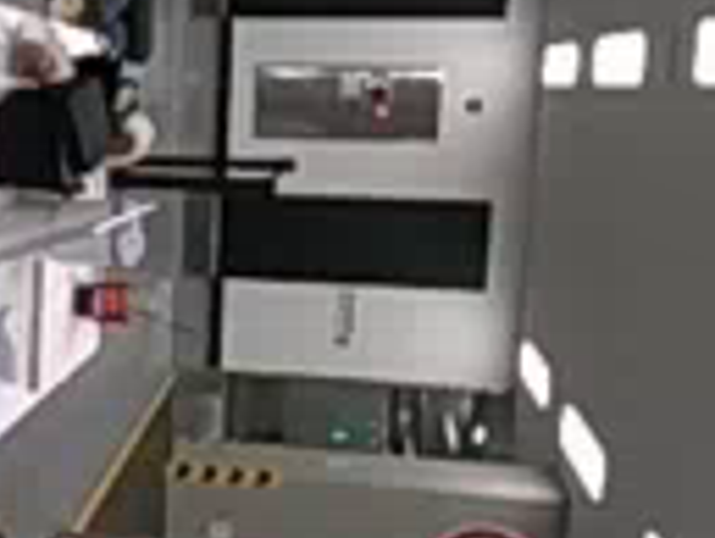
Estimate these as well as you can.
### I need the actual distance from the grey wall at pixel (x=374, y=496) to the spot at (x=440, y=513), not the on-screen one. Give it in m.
Approx. 0.44 meters

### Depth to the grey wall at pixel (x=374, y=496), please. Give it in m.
Approx. 8.29 meters

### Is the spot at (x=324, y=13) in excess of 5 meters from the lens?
Yes

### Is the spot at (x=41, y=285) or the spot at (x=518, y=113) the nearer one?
The spot at (x=41, y=285)

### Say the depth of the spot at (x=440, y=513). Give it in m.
Approx. 8.29 meters

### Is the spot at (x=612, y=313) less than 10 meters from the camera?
Yes

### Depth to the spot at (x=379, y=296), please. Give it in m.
Approx. 9.71 meters

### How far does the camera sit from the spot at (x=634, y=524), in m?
Approx. 6.52 meters

